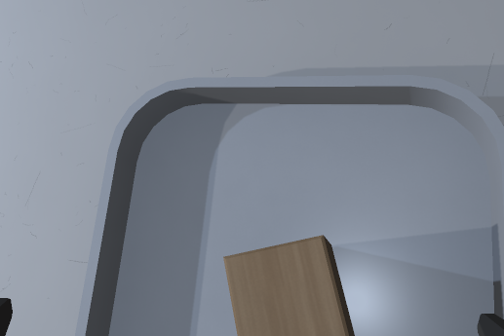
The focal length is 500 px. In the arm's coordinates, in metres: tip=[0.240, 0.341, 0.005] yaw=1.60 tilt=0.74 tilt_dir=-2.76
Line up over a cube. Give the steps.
Cube: pixel (289, 301)
Spot straight below the gripper: (303, 307)
Gap right in the image ≈ -0.005 m
Gap up in the image ≈ 0.002 m
Image right, in the arm's axes = (cos(yaw), sin(yaw)) = (cos(1.60), sin(1.60)) = (-0.029, 1.000)
Image up, in the arm's axes = (-sin(yaw), cos(yaw)) = (-1.000, -0.029)
Move = gap right × image right + gap up × image up = -0.005 × (-0.029, 1.000) + 0.002 × (-1.000, -0.029) = (-0.002, -0.005) m
Target = tip + move = (0.240, 0.341) + (-0.002, -0.005) = (0.238, 0.336) m
Length of the move = √((-0.002)² + (-0.005)²) = 0.005 m
Lined up already (within 0.02 m)? 0.005 < 0.02, so yes
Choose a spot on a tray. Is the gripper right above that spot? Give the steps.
Tray: pixel (294, 176)
Spot straight below the gripper: (303, 307)
Gap right in the image ≈ -0.008 m
Gap up in the image ≈ 0.060 m
Image right, in the arm's axes = (cos(yaw), sin(yaw)) = (cos(1.60), sin(1.60)) = (-0.029, 1.000)
Image up, in the arm's axes = (-sin(yaw), cos(yaw)) = (-1.000, -0.029)
Move = gap right × image right + gap up × image up = -0.008 × (-0.029, 1.000) + 0.060 × (-1.000, -0.029) = (-0.060, -0.010) m
Target = tip + move = (0.240, 0.341) + (-0.060, -0.010) = (0.180, 0.331) m
Length of the move = √((-0.060)² + (-0.010)²) = 0.061 m
Lined up (within 0.02 m)? 0.061 ≥ 0.02, so no
